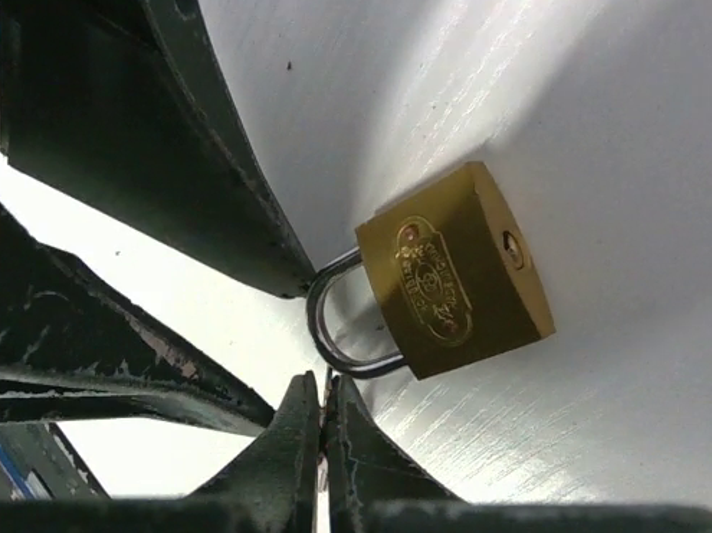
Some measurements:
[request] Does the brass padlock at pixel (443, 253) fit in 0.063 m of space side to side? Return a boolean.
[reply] True
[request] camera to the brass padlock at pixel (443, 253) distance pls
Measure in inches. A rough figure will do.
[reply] 5 in.
